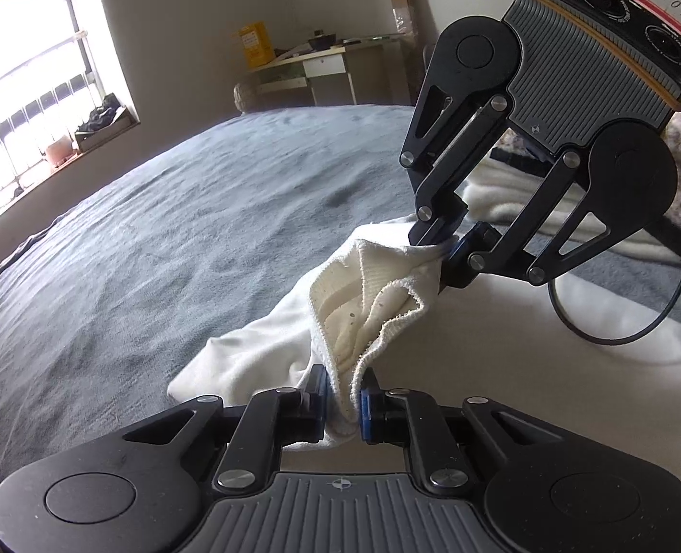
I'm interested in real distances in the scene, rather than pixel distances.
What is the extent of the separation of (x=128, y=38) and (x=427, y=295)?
208.6 cm

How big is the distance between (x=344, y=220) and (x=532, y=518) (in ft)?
1.339

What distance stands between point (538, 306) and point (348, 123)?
0.684m

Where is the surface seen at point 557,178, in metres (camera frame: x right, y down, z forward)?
(0.085, -0.040, 0.119)

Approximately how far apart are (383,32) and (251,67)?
76.3cm

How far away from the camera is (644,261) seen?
26.5cm

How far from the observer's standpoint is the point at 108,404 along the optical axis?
0.913 ft

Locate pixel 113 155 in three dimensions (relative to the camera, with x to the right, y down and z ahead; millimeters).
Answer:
(-1179, -644, 1527)

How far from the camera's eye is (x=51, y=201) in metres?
1.340

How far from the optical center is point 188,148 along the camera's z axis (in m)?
1.057

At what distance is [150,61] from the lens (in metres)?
1.463

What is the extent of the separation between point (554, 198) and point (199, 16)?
217.4 centimetres

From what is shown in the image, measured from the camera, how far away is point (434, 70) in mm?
143

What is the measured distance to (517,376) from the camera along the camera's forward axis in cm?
21.0

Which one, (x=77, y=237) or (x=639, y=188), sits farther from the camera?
(x=77, y=237)

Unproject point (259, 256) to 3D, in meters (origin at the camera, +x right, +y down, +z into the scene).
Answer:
(-0.095, -0.024, 0.414)

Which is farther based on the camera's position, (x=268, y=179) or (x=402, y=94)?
(x=402, y=94)

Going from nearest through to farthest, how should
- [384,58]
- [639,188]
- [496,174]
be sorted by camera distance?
[639,188], [496,174], [384,58]

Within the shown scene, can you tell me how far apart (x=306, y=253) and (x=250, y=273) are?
0.067 metres

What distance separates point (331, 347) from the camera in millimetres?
136

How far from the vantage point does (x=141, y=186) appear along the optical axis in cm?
83.6

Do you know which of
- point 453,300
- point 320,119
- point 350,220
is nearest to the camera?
point 453,300

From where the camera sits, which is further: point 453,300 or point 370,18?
point 370,18
